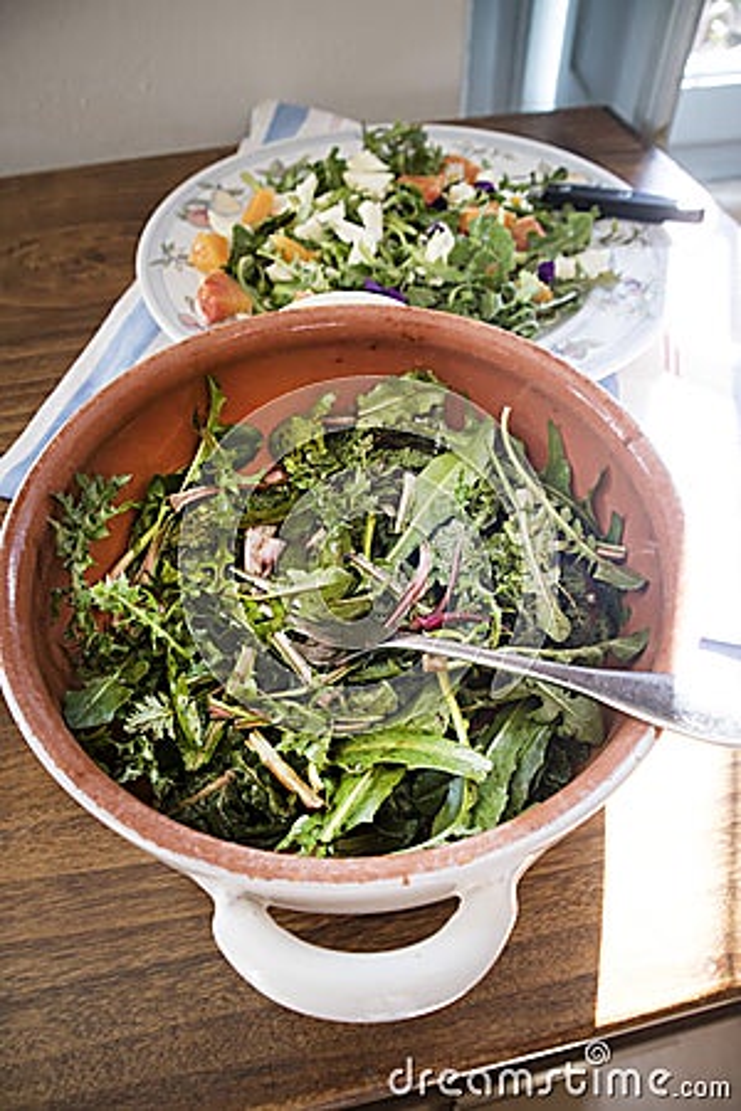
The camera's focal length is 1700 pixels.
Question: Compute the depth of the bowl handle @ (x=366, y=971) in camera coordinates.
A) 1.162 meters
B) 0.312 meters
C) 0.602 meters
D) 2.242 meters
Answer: C)

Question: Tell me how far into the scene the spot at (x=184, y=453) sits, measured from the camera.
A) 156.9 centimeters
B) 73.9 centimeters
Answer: B)

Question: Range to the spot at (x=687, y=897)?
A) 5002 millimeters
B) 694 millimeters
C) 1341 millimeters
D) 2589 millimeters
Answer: B)

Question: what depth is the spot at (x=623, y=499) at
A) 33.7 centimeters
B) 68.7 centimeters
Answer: B)

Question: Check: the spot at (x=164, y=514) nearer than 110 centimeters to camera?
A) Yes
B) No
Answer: A)

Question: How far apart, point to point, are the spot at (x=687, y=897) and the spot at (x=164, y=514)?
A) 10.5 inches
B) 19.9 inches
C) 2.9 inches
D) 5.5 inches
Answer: A)

